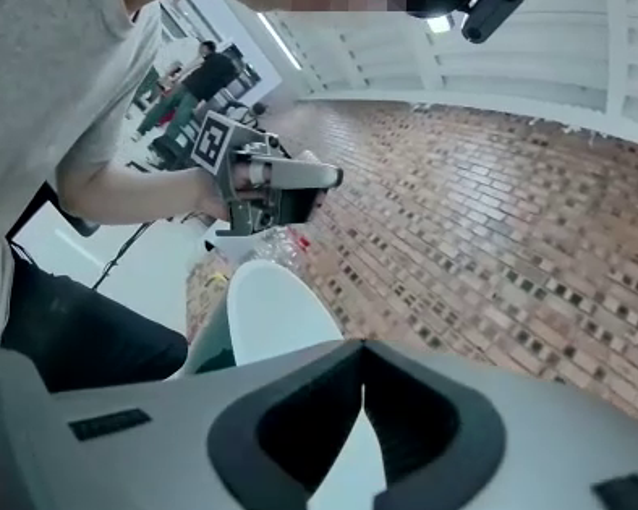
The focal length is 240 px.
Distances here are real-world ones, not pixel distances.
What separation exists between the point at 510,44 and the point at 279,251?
217.7 cm

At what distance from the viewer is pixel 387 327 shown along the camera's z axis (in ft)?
3.46

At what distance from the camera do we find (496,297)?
81.1 cm

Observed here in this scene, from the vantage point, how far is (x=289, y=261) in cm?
136.7

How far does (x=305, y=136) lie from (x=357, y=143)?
111.5cm

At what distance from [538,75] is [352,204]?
1704mm

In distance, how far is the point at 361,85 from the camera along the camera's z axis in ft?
9.69

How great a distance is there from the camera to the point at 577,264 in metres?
0.63

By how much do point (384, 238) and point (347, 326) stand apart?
0.51m

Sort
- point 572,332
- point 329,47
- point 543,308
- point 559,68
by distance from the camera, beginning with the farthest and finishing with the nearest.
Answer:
point 329,47
point 559,68
point 543,308
point 572,332

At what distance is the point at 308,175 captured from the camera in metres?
0.24

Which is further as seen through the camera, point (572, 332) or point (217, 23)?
point (217, 23)

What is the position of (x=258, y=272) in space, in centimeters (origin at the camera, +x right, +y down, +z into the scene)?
(-21.6, 6.5, 87.5)

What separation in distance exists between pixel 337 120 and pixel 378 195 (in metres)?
1.65

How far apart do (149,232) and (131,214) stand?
159.3 centimetres

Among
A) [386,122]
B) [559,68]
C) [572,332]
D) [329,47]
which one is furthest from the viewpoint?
[329,47]

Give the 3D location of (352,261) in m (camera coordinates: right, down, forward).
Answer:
(0.187, 0.039, 1.381)

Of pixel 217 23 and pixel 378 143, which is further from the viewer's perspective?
pixel 217 23

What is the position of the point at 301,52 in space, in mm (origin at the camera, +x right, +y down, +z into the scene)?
(-402, -3317, 3250)

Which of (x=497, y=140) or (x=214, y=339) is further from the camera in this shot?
(x=497, y=140)

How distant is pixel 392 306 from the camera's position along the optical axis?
1.09 metres

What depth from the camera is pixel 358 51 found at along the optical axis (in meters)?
2.39

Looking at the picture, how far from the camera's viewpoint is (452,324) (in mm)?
880
